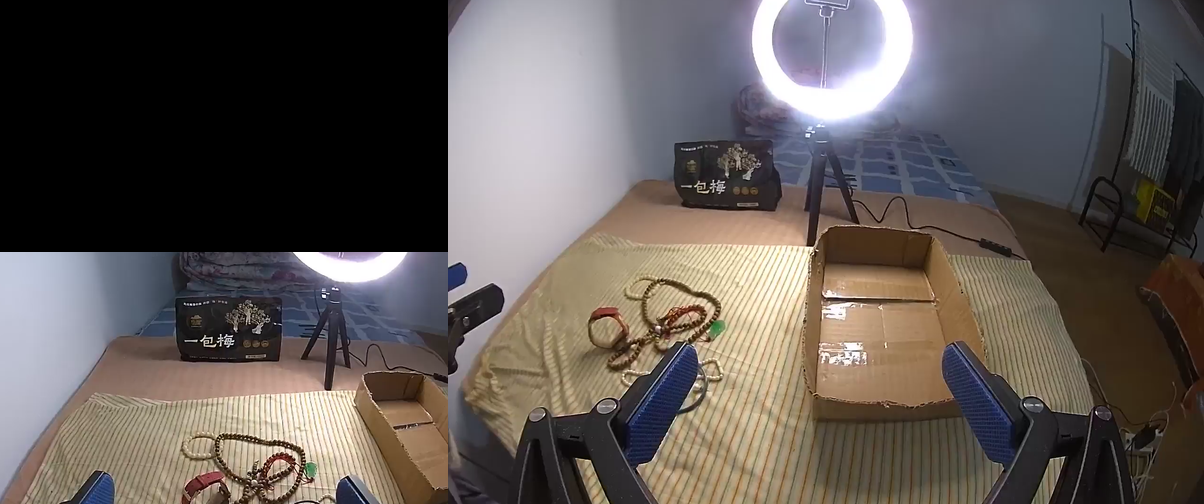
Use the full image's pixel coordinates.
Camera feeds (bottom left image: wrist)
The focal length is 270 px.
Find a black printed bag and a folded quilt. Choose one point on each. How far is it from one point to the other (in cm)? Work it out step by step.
Black printed bag: pixel (229, 330), depth ≈ 58.2 cm
Folded quilt: pixel (234, 259), depth ≈ 112.7 cm
Difference in the image plane ≈ 49.6 cm
Depth difference = 112.7 − 58.2 = 54.5 cm
Straight-line distance = √(difference in the image plane² + depth difference²) = √(49.6² + 54.5²) = 73.7 cm
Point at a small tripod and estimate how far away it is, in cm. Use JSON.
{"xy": [332, 324], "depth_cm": 49.1}
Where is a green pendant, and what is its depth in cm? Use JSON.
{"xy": [310, 470], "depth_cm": 35.1}
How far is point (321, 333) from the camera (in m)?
0.769
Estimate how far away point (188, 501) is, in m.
0.285
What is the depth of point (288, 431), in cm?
42.2
